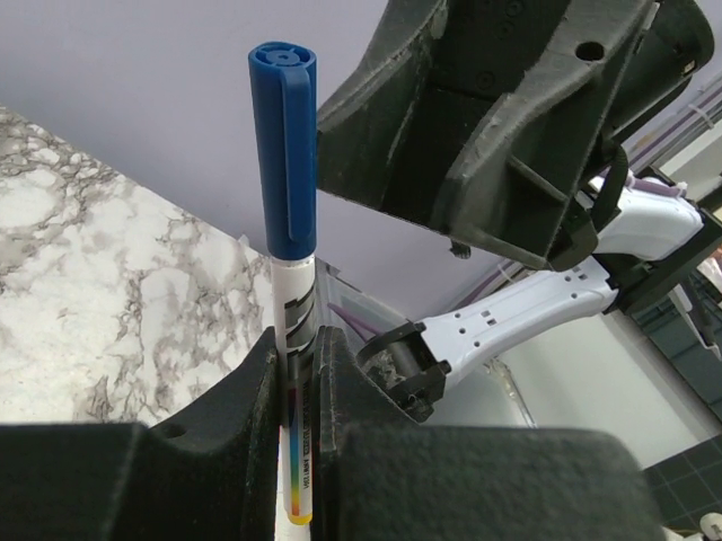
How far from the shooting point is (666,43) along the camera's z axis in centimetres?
22.7

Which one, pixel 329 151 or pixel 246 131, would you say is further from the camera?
pixel 246 131

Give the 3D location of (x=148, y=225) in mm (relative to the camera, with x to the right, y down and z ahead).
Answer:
(-248, -52, 553)

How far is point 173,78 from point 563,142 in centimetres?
53.9

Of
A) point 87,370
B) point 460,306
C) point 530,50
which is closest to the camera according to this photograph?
point 530,50

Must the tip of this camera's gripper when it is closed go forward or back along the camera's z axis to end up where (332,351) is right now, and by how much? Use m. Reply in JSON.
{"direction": "back", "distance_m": 0.031}

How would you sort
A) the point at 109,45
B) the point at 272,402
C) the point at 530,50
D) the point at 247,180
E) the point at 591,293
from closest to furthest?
the point at 272,402, the point at 530,50, the point at 591,293, the point at 109,45, the point at 247,180

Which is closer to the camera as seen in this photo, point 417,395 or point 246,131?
point 417,395

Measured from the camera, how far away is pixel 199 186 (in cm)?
66.1

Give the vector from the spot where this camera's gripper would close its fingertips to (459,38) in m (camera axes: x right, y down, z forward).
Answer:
(0.053, -0.103, 0.030)

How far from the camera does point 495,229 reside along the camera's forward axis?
142 mm

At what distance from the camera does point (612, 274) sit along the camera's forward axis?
0.499m

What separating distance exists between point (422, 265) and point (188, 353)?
0.458 meters

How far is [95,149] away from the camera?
601 millimetres

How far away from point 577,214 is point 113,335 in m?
0.377

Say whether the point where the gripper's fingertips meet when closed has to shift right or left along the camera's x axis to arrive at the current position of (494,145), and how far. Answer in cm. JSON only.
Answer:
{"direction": "right", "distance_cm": 4.8}

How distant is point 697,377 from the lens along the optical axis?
2.088 metres

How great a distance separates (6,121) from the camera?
1.644 feet

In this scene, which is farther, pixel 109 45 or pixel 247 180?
pixel 247 180

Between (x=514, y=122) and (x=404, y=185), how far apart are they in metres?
0.068

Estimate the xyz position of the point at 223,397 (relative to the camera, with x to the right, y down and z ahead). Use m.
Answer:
(-0.025, 0.023, 0.088)

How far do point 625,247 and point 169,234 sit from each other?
18.81 inches

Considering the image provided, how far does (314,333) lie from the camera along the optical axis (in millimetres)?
120

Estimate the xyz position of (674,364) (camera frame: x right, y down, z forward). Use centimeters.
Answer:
(133.6, 40.5, 217.3)

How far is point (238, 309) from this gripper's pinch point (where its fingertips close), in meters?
0.439

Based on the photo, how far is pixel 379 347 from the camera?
480 mm

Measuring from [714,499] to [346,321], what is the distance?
180.7 centimetres
